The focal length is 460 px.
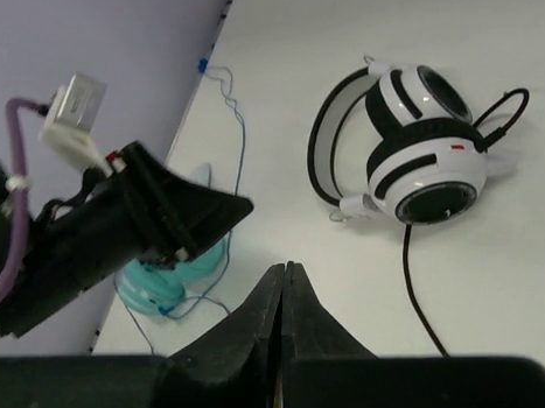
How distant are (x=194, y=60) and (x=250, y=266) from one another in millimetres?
465

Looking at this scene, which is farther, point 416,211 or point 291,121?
point 291,121

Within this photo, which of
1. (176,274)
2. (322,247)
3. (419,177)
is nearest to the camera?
(419,177)

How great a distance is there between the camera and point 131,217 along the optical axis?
0.335 m

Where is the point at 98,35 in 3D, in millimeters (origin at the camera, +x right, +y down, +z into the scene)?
(-274, -266, 748)

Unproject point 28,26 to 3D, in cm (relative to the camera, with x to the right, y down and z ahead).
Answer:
(-35.0, -25.6, 68.7)

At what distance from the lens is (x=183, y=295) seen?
62.6 centimetres

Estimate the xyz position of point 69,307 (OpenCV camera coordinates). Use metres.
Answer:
(-0.336, 0.172, 0.781)

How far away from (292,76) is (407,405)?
2.053 ft

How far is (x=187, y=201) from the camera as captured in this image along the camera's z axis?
36.5cm

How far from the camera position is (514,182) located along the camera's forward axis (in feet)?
1.224

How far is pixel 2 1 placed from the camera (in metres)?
0.664

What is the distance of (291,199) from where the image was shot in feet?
1.805

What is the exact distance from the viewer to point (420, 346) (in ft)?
1.256

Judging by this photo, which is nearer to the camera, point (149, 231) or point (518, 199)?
point (149, 231)

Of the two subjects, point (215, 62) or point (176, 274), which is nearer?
point (176, 274)

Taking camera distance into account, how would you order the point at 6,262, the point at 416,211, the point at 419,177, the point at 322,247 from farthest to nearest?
the point at 322,247, the point at 416,211, the point at 419,177, the point at 6,262

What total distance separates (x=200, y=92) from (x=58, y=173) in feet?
0.845

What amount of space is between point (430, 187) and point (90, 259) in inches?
9.72

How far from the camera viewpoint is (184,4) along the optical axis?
0.830 m

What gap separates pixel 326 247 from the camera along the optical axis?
0.491m

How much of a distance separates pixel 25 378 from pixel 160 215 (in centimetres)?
31.7

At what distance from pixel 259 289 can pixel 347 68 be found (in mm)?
488
